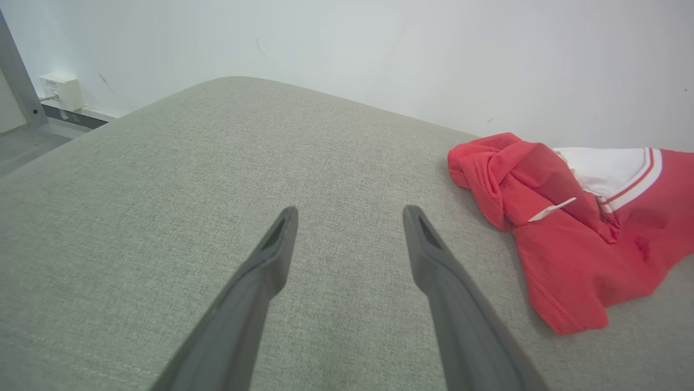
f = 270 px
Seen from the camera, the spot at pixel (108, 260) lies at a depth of 17cm.
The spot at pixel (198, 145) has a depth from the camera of 27cm.
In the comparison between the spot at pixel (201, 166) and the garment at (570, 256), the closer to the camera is the garment at (570, 256).
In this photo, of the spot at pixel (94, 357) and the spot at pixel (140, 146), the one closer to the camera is the spot at pixel (94, 357).
